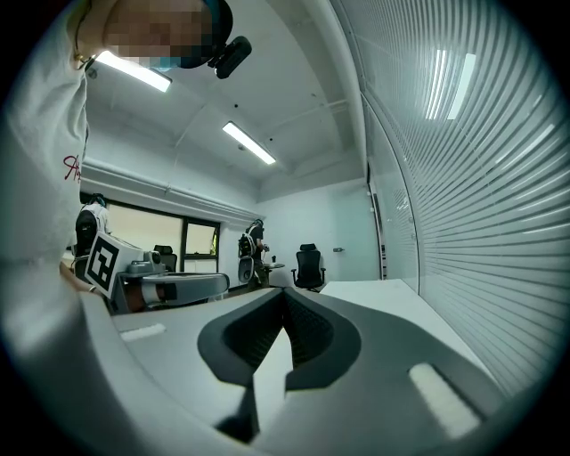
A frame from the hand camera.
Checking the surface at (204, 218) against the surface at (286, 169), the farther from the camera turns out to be the surface at (286, 169).
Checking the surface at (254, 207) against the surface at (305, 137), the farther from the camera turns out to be the surface at (254, 207).
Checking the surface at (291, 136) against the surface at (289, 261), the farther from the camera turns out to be the surface at (289, 261).
